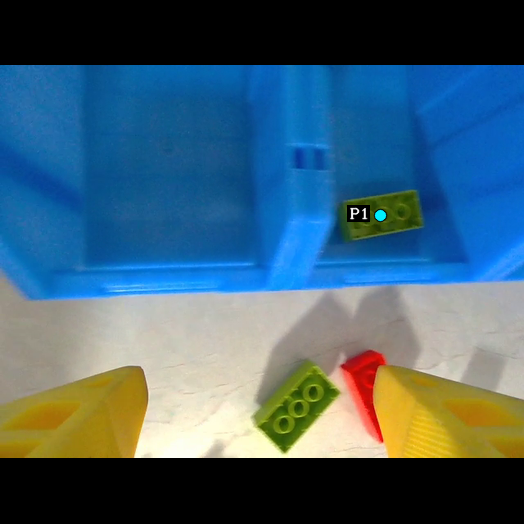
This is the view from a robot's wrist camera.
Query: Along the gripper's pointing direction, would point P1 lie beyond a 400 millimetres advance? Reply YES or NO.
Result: NO.
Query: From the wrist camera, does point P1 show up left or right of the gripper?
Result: Right.
